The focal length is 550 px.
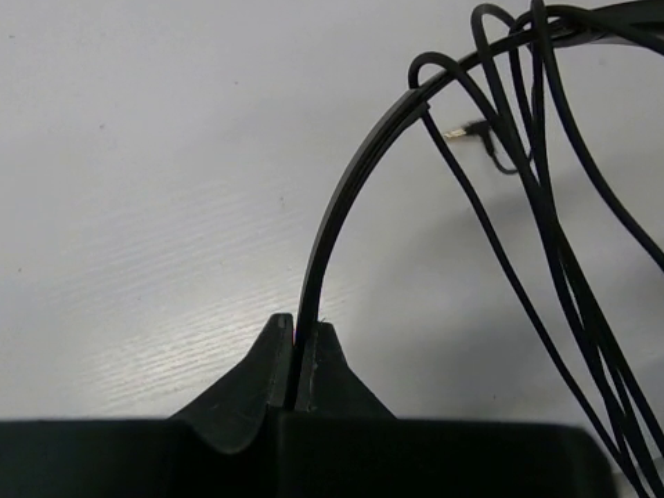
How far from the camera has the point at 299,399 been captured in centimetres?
8.8

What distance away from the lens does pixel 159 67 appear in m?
0.306

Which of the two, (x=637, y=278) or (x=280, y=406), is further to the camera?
(x=637, y=278)

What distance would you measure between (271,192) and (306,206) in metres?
0.020

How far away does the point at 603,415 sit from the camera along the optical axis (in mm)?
263

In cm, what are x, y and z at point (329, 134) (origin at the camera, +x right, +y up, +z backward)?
(-0.1, 6.1, -29.5)

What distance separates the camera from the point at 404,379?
27.1 cm

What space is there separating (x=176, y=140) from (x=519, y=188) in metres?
0.185

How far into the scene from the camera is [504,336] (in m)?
0.272

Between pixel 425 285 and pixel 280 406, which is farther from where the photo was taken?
pixel 425 285

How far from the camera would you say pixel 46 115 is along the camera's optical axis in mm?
305

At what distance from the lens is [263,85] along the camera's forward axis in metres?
0.301

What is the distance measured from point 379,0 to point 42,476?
317 mm

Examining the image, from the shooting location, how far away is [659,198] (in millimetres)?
280

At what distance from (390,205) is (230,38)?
13.1 centimetres

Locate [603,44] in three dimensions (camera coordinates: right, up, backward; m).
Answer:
(0.146, 0.110, -0.296)

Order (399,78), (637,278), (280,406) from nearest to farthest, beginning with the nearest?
(280,406)
(637,278)
(399,78)
